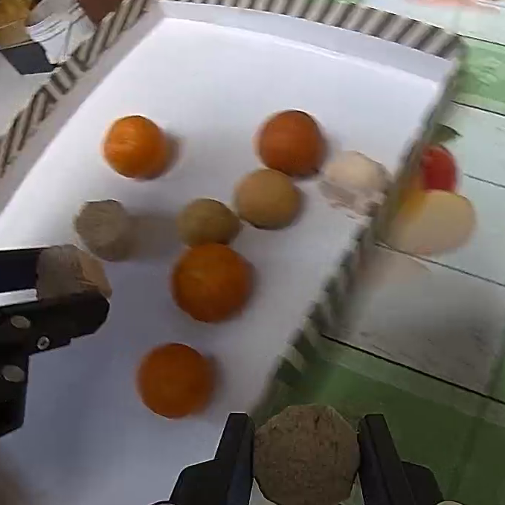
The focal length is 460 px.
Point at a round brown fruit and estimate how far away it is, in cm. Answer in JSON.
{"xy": [288, 145], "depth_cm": 19.0}
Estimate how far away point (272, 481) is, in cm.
10.7
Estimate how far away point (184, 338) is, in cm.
19.7
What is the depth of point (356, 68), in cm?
22.9
